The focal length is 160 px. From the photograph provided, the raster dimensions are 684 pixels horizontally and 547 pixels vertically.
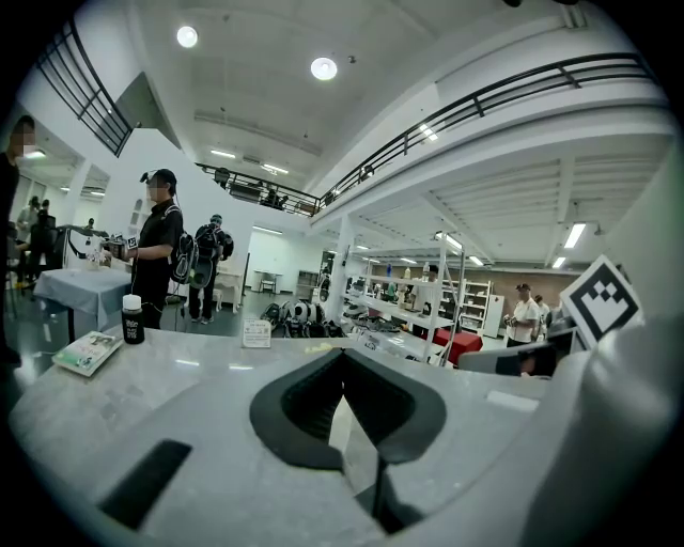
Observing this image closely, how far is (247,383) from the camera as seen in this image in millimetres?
378

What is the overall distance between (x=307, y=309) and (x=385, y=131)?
485.7 centimetres

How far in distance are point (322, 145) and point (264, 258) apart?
4938 mm

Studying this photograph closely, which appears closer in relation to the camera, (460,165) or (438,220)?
(460,165)

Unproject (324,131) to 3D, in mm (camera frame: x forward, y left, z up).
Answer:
(4775, 635, 4928)

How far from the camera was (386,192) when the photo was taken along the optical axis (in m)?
2.283

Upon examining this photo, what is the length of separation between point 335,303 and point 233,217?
9.307ft

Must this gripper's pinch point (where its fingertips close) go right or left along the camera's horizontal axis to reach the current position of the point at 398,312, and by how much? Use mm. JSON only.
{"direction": "right", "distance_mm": 722}

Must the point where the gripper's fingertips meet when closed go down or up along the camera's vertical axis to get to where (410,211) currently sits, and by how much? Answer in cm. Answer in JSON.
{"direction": "up", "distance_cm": 124.1}

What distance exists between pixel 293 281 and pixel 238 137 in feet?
21.291

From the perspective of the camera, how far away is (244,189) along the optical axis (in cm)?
440.6

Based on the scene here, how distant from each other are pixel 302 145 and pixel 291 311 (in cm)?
648.0

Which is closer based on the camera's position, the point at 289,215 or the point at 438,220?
the point at 438,220

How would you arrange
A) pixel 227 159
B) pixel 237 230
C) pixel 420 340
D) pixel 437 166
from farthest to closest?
pixel 227 159
pixel 237 230
pixel 420 340
pixel 437 166

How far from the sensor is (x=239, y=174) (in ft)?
13.696

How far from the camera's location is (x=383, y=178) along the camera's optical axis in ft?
7.524

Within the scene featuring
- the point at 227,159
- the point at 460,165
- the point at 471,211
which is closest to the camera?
the point at 460,165

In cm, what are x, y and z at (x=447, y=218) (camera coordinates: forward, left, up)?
(259.9, -193.6, 92.4)

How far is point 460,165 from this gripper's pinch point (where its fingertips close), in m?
2.042

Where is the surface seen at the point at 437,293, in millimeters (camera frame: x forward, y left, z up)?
(1465, -953, -247)

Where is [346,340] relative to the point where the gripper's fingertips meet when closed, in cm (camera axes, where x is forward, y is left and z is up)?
(76.8, -1.9, -35.9)

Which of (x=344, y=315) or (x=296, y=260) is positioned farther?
(x=296, y=260)

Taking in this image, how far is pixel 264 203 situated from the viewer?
4830 mm

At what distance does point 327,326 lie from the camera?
8.780 feet

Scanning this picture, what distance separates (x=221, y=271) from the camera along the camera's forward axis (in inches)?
102.65

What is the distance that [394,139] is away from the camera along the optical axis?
8.099 ft

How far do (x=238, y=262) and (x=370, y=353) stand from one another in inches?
132.66
